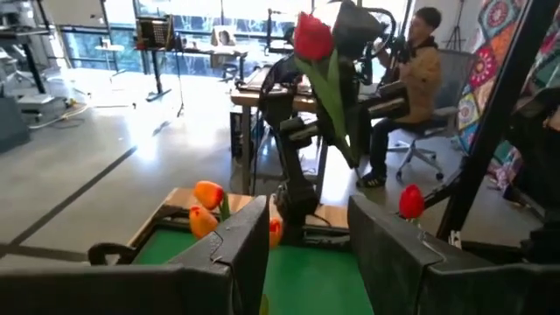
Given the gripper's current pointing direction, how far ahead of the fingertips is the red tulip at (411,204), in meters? 0.237 meters.
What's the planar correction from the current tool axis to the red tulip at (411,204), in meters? Right by 0.160 meters, then down by 0.127 meters.
